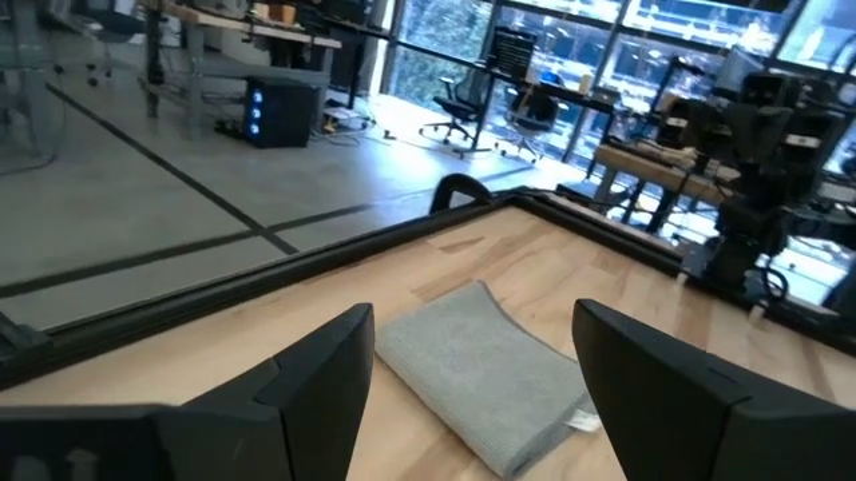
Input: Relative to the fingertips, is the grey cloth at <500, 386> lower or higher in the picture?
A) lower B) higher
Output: A)
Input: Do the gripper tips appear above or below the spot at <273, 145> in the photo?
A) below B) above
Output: A)
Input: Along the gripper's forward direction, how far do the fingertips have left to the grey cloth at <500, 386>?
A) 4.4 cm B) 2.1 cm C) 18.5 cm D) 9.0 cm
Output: C)
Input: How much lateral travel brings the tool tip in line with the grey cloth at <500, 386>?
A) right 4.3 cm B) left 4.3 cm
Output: A)
